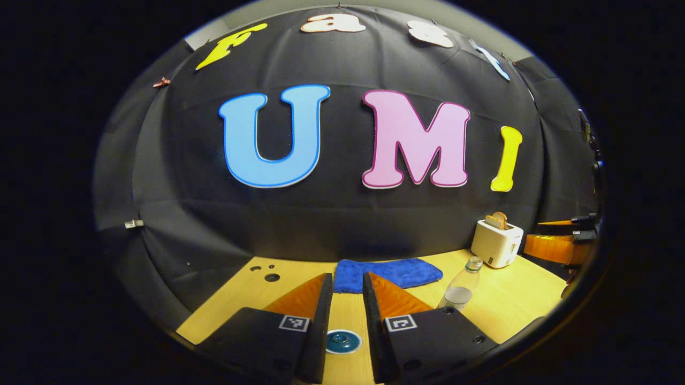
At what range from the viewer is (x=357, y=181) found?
18.24 inches

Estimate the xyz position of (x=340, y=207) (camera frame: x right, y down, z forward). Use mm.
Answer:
(-16, 35, 491)

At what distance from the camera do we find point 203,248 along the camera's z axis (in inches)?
20.24

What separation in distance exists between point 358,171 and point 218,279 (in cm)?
83.0

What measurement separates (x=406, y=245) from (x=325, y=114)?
21.25 inches

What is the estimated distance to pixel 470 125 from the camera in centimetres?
40.9

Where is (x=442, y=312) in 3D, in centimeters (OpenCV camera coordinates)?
(5.3, 7.2, 6.2)

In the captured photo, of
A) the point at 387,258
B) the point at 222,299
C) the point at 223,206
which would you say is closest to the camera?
the point at 222,299

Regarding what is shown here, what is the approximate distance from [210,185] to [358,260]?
0.610m

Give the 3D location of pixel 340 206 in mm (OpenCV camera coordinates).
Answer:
(-17, 34, 491)

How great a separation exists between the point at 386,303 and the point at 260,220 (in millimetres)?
520

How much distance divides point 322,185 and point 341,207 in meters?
0.087

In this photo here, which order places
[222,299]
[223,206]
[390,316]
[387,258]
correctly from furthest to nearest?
[387,258]
[223,206]
[222,299]
[390,316]

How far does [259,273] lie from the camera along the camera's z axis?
541 millimetres

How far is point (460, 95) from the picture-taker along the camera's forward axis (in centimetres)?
38.2

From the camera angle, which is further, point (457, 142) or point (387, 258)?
point (387, 258)

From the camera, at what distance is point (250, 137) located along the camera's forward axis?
39.7 centimetres

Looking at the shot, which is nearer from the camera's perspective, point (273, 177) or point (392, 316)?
point (392, 316)

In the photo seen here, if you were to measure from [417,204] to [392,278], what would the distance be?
0.912ft

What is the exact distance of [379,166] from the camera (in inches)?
17.62

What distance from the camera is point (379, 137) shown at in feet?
1.379

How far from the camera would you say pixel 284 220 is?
20.09 inches
